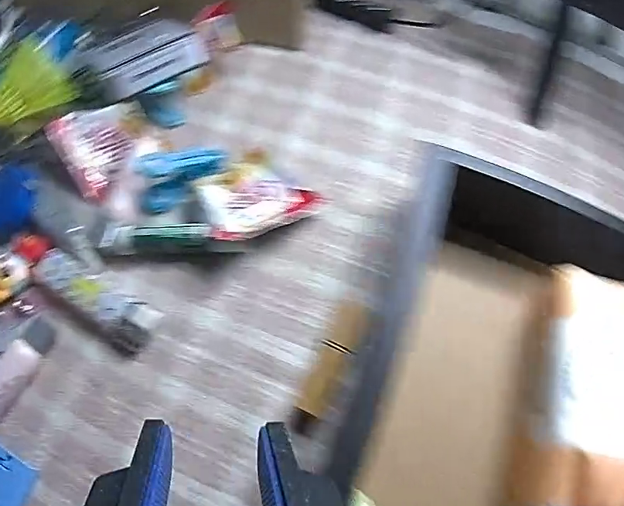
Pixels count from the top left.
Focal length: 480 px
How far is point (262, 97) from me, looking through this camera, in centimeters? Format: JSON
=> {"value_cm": 30.3}
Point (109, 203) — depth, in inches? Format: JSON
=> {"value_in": 9.6}
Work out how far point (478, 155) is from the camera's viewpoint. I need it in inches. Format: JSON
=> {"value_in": 11.3}
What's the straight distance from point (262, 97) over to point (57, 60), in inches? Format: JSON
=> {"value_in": 6.6}
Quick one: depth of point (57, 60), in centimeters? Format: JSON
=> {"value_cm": 31.3}
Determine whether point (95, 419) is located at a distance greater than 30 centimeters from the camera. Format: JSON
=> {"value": false}
